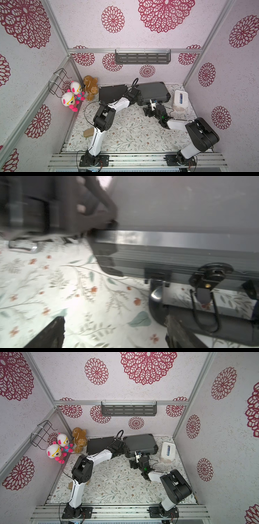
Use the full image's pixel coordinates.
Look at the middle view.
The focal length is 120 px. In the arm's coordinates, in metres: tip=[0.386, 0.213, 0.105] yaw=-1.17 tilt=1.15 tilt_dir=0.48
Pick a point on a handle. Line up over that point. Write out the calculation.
Handle: at (232, 328)
Spot straight below the gripper: (127, 338)
Error right in the image: about 0.122 m
Error up in the image: about 0.005 m
Image right, in the arm's axes = (cos(yaw), sin(yaw)) = (cos(-1.17), sin(-1.17)) = (0.390, -0.921)
Image up, in the arm's axes = (-sin(yaw), cos(yaw)) = (0.921, 0.390)
Move = error right * image right + error up * image up = 0.122 * (0.390, -0.921) + 0.005 * (0.921, 0.390) = (0.052, -0.110) m
New position = tip + move = (0.386, 0.213) + (0.052, -0.110) = (0.438, 0.103) m
Length of the move = sqrt(0.052^2 + (-0.110)^2) = 0.122 m
Already lined up (within 0.02 m)? 0.122 >= 0.02, so no
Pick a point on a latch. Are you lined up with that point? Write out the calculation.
Latch: at (212, 276)
Spot straight below the gripper: (127, 338)
Error right in the image: about 0.105 m
Error up in the image: about 0.048 m
Image right, in the arm's axes = (cos(yaw), sin(yaw)) = (cos(-1.17), sin(-1.17)) = (0.390, -0.921)
Image up, in the arm's axes = (-sin(yaw), cos(yaw)) = (0.921, 0.390)
Move = error right * image right + error up * image up = 0.105 * (0.390, -0.921) + 0.048 * (0.921, 0.390) = (0.085, -0.078) m
New position = tip + move = (0.386, 0.213) + (0.085, -0.078) = (0.471, 0.135) m
Length of the move = sqrt(0.085^2 + (-0.078)^2) = 0.115 m
Lined up (within 0.02 m)? 0.115 >= 0.02, so no
